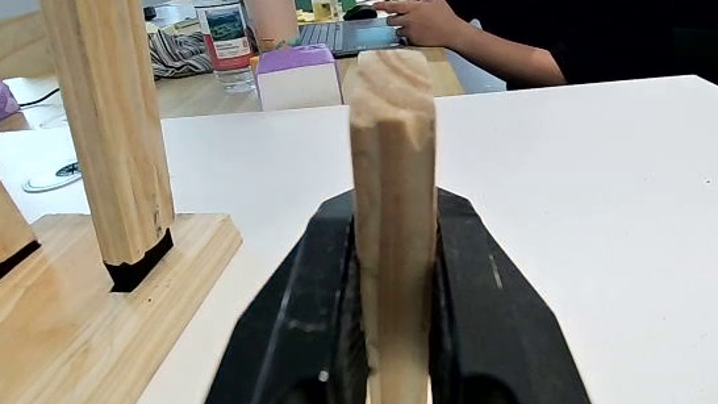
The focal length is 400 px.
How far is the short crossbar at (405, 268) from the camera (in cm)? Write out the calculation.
Actual size ≈ 1.2 cm
Edge pixels: (360, 269), (431, 268)
Size in pixels = √((431 - 360)² + (269 - 268)²) = 71 px
Depth = focal length · actual size / size in pixels = 400 · 1.2 / 71 = 6.8 cm
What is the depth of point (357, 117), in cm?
6.0
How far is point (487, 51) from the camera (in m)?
0.74
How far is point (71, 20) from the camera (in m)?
0.16
